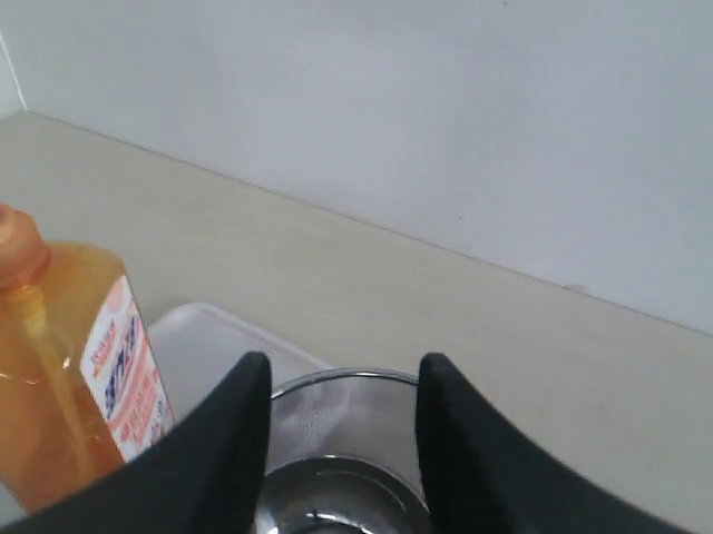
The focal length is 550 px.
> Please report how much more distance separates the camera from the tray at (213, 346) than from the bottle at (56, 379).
~9.5 inches
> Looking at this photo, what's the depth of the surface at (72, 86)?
~28.6 inches
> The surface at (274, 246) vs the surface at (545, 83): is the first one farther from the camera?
Yes
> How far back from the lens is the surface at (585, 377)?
~19.6 inches
